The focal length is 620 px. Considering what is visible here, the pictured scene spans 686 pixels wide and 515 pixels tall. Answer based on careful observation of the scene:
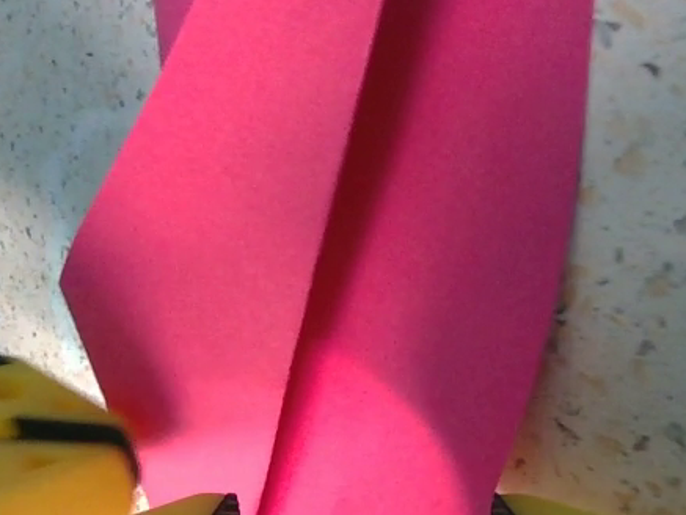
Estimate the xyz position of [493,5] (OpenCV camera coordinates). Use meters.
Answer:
(0.020, -0.033, 0.082)

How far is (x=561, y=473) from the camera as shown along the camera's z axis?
9.1 cm

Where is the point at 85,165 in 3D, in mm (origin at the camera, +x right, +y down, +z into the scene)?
(-72, -26, 174)

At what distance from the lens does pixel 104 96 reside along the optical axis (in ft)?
0.527

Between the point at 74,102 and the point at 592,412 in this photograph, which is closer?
the point at 592,412

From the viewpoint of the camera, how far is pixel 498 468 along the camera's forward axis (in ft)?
0.318

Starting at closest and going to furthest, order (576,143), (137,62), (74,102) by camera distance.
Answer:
(576,143) → (137,62) → (74,102)

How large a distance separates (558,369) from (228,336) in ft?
0.186

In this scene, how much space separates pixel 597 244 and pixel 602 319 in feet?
0.034

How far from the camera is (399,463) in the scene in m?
0.107

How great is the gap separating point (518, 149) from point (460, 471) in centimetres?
5.3

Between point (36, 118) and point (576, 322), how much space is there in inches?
6.73

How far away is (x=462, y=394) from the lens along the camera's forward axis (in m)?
0.097

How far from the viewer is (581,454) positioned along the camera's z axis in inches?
3.47

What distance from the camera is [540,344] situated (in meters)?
0.089

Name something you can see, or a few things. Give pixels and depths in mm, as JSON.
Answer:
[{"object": "paper plane", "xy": [382, 197], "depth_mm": 96}]

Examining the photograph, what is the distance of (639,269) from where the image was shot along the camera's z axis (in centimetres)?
7.9

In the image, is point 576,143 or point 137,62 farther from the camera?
point 137,62
